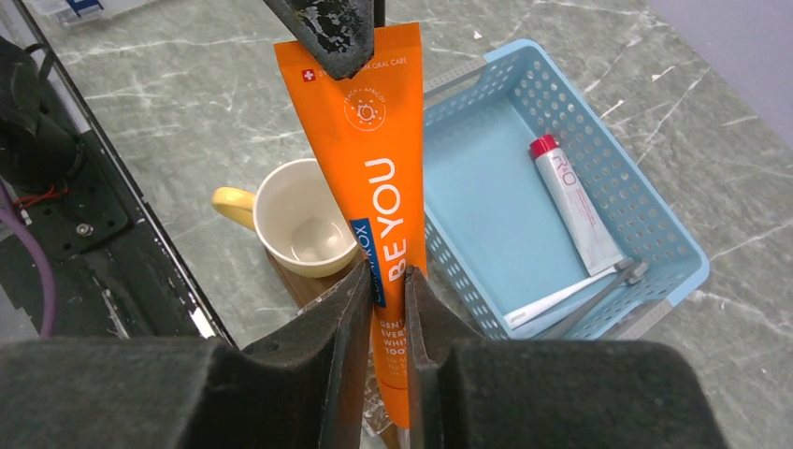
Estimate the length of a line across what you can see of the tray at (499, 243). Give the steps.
Actual span ≈ 21.7 cm
Edges: (446, 276), (617, 143)
Span in pixels = √((617 − 446)² + (276 − 143)²) = 217 px
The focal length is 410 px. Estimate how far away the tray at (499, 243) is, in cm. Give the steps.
Depth = focal length × actual span / span in pixels = 410 × 21.7 / 217 = 41.0 cm
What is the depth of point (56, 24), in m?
0.442
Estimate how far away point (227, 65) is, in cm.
45.8
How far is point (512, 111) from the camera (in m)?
0.493
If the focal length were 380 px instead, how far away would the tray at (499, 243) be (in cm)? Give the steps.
Depth = focal length × actual span / span in pixels = 380 × 21.7 / 217 = 38.0 cm
